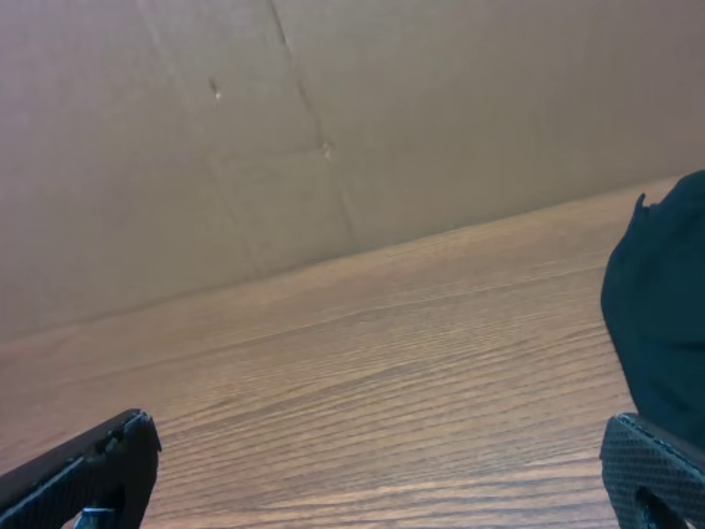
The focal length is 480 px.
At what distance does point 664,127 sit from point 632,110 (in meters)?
0.047

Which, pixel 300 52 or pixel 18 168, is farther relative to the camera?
pixel 18 168

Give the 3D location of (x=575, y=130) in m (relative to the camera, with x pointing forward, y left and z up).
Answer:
(0.570, -0.275, 0.166)

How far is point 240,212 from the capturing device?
2.136 ft

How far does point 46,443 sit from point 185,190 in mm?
327

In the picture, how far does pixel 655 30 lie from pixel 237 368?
59.1 centimetres

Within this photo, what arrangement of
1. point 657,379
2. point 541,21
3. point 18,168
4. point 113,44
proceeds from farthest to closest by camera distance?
point 18,168 > point 113,44 > point 541,21 > point 657,379

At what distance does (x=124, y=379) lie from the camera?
1.780 feet

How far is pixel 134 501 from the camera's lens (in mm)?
90

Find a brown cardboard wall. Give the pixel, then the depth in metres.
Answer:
(354,132), 0.595 metres

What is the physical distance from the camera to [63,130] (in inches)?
24.28

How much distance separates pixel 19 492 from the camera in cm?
6.4

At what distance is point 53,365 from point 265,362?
0.342 m

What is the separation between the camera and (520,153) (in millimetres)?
588

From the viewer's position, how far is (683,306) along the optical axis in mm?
356

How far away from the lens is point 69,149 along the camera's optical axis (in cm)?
62.7

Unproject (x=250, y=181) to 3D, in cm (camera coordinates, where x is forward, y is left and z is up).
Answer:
(63.1, 13.2, 10.9)

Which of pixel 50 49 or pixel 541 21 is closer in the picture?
pixel 541 21
